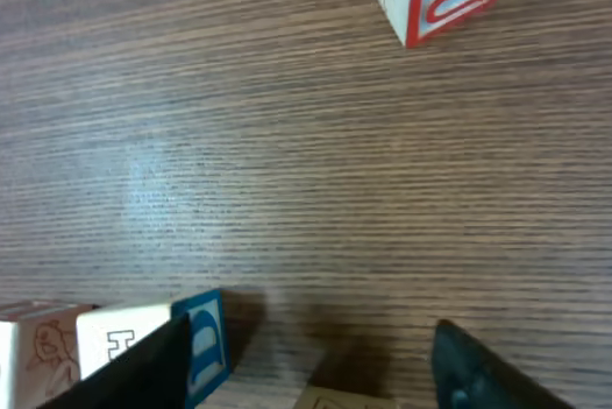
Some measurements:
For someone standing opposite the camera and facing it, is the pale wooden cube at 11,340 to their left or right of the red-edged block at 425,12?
right
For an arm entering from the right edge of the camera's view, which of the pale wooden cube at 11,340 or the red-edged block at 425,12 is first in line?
the red-edged block
